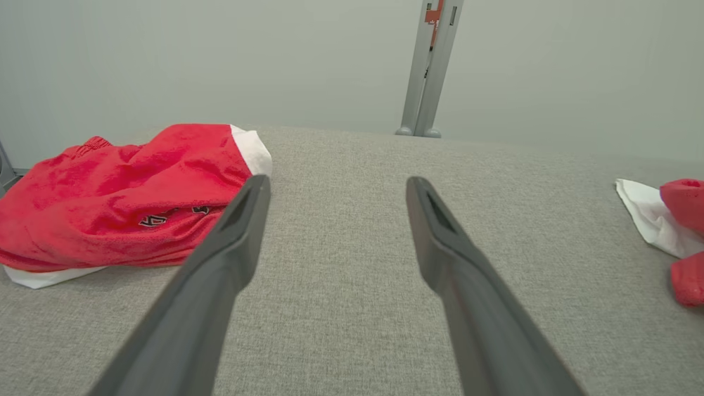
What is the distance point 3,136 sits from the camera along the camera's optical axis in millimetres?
731

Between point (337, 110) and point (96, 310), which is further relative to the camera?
point (337, 110)

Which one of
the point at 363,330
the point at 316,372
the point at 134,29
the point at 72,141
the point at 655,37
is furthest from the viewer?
the point at 72,141

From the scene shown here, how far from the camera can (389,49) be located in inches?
26.50

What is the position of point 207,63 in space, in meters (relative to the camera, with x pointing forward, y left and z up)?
(0.667, 0.296, 0.277)

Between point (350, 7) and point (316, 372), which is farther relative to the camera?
point (350, 7)

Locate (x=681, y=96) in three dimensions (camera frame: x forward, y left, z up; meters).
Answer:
(0.757, -0.723, 0.223)

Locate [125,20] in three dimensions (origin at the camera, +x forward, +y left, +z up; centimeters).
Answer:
(60.8, 44.3, 34.7)

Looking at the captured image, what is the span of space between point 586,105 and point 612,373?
72.6 cm

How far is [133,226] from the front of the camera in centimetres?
22.4

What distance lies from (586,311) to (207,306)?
259mm

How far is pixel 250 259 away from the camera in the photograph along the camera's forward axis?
3.34 inches

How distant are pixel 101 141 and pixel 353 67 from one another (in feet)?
1.62

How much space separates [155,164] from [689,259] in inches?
16.75

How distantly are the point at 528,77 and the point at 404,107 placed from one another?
26.1 cm

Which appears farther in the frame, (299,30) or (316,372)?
(299,30)

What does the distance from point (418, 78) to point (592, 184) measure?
42.4cm

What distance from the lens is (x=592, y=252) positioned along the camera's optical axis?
0.946 ft

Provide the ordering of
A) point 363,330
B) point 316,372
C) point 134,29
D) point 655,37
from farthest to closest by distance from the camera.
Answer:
point 655,37 → point 134,29 → point 363,330 → point 316,372

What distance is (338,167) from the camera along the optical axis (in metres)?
0.36

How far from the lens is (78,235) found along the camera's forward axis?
0.645 feet

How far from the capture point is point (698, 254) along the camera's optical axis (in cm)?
25.9

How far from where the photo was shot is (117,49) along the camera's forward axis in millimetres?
638
